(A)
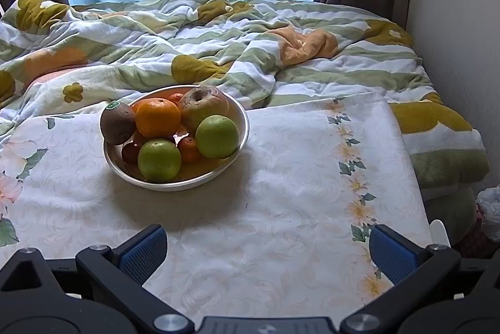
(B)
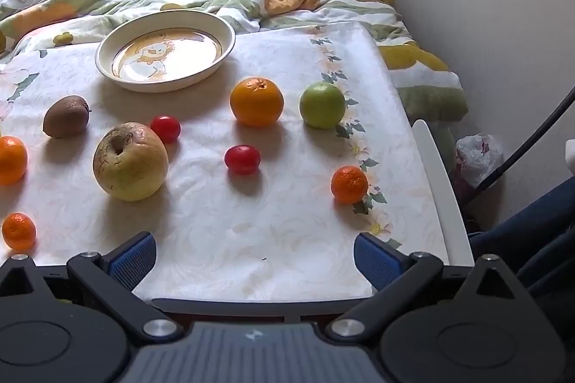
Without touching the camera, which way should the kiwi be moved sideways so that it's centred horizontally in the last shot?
right
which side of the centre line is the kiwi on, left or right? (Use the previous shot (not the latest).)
left
